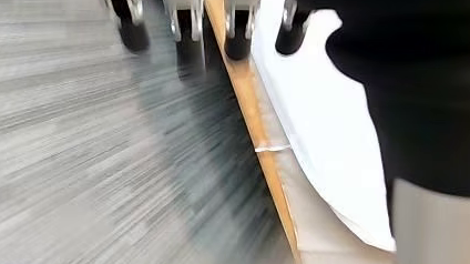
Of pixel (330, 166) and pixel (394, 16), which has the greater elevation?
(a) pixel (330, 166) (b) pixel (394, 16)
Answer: (b)
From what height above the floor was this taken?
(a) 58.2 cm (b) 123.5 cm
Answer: (a)
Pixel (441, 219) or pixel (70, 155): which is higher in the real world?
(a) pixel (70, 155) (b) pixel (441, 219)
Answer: (b)
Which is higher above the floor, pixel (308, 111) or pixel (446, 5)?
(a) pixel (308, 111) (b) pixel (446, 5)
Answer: (b)
